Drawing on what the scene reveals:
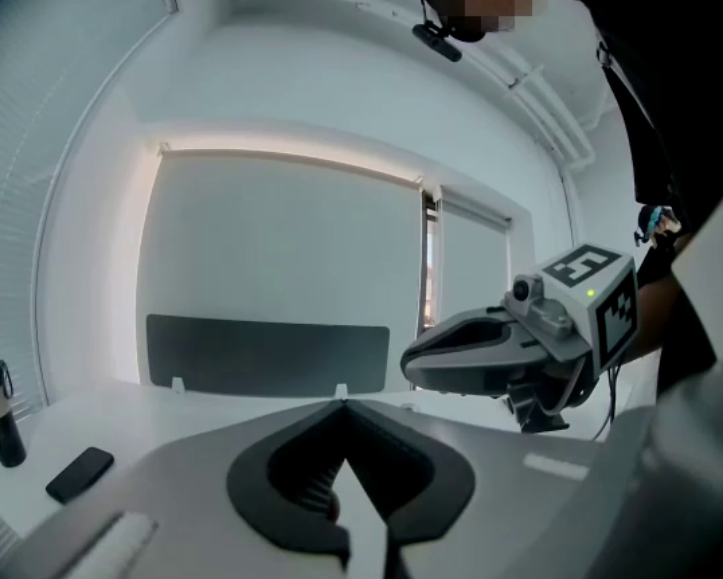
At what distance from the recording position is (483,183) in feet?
3.301

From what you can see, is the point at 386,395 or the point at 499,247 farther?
the point at 499,247

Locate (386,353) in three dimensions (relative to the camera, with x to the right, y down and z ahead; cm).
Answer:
(8.7, 22.1, 67.2)

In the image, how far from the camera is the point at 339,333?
0.623m

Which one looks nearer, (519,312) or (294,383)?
(519,312)

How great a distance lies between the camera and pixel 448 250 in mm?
1136

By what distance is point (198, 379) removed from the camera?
47.6cm

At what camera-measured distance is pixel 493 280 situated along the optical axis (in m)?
1.285

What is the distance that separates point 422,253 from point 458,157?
573mm

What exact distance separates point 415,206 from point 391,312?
0.572 metres

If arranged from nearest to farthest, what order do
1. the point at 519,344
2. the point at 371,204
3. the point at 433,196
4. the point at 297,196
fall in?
1. the point at 519,344
2. the point at 297,196
3. the point at 371,204
4. the point at 433,196

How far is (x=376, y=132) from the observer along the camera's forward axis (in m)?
0.780

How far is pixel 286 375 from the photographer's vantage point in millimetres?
565

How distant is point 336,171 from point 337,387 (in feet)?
3.025

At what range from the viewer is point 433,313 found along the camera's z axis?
111.5cm

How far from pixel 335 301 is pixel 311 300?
0.102 metres

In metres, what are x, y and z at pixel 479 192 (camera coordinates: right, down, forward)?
(0.716, -0.596, 1.100)

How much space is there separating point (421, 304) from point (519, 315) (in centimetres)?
88.2

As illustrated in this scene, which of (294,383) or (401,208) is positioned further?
(401,208)

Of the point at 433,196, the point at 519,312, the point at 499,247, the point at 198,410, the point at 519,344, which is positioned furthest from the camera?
the point at 499,247

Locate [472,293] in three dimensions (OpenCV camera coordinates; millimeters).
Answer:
(694, 18, 1192)

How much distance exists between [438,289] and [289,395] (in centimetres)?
91.8

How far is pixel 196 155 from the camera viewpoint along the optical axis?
66.4cm
